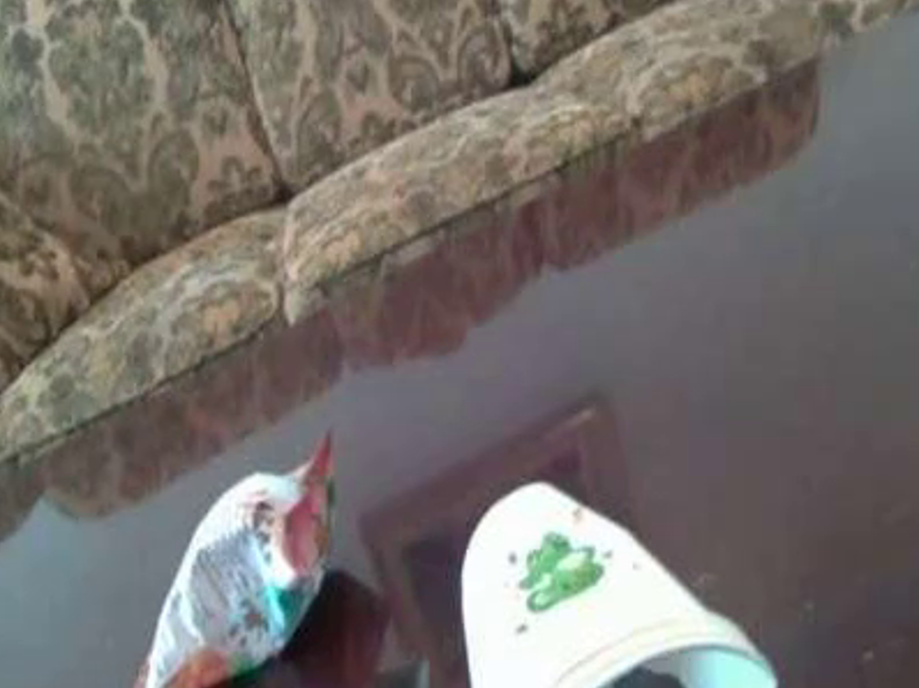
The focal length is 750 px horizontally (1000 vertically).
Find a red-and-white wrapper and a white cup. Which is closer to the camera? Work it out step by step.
Red-and-white wrapper: pixel (238, 576), depth ~ 33.0 cm
White cup: pixel (571, 622), depth ~ 20.9 cm
Compare the depths: 20.9 < 33.0
Closer to the camera: white cup
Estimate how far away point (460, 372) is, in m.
0.52
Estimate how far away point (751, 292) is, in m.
0.46
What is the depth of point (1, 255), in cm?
125.2
